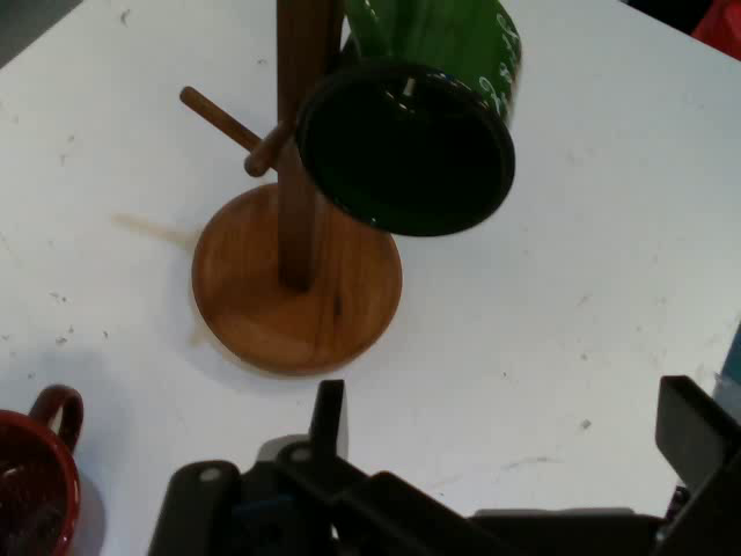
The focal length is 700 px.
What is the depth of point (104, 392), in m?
0.454
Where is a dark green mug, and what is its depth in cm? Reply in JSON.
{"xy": [405, 141], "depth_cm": 34.4}
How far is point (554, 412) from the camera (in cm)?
48.1
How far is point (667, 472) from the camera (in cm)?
47.1
